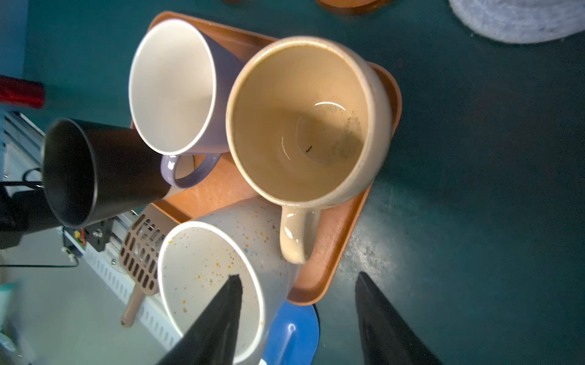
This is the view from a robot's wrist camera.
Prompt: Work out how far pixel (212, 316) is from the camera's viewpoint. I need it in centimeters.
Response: 6.7 centimetres

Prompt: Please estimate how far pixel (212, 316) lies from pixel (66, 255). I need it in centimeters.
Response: 52.3 centimetres

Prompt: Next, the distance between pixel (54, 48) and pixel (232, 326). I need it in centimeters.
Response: 54.9 centimetres

